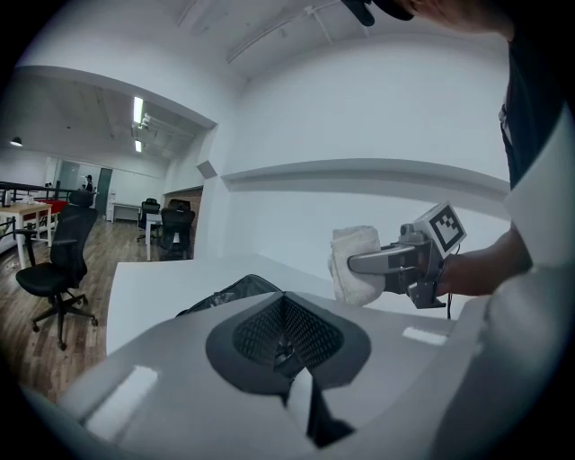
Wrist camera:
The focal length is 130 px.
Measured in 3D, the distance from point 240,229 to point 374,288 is 135.5 cm.
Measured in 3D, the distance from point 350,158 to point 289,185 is 53.4 cm.
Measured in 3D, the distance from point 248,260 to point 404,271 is 98.3 cm.
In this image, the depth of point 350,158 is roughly 65.7 cm.
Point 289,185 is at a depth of 108.2 cm.
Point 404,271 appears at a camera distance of 15.8 cm.
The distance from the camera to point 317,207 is 93.7 cm.
